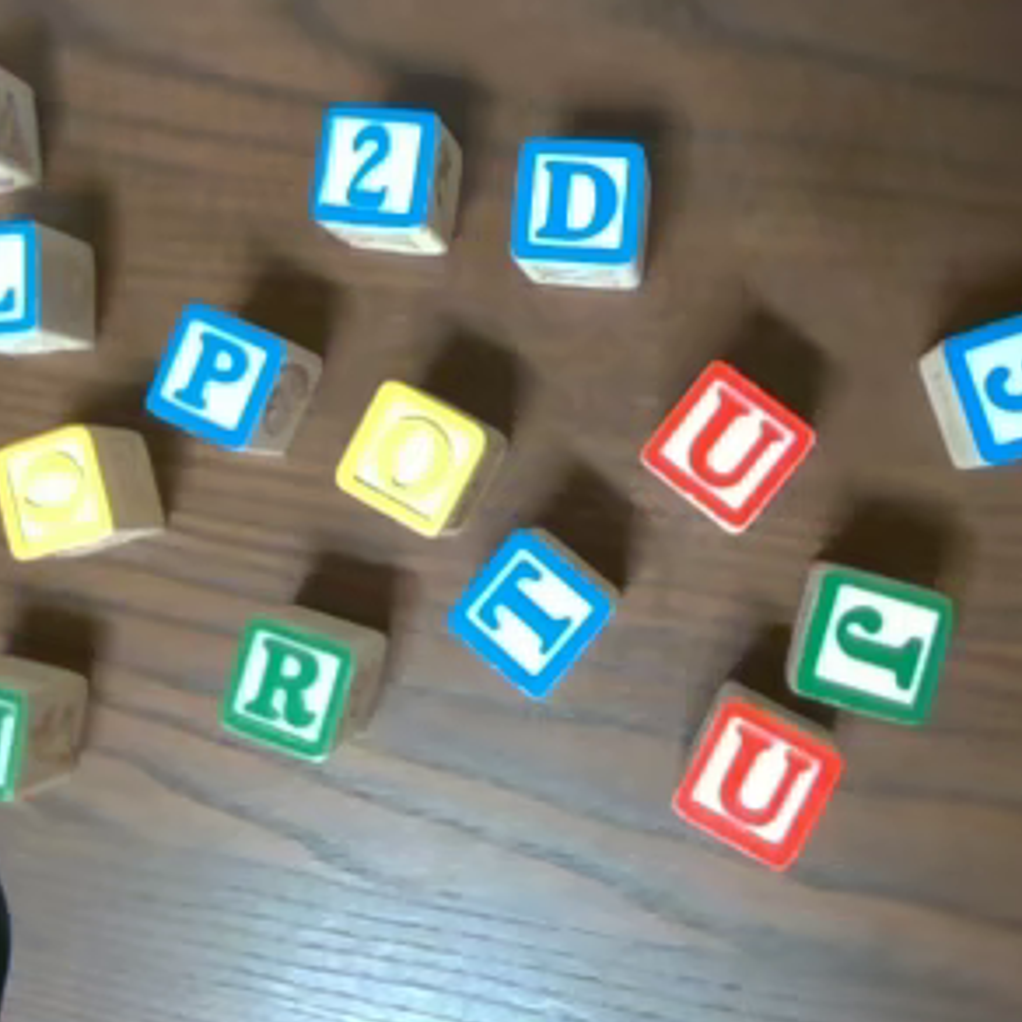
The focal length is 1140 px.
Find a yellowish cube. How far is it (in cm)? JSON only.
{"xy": [421, 460], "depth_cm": 27.9}
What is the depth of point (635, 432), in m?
0.300
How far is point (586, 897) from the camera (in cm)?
29.9
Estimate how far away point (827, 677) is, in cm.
26.0
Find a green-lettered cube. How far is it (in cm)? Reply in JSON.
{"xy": [873, 631], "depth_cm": 25.9}
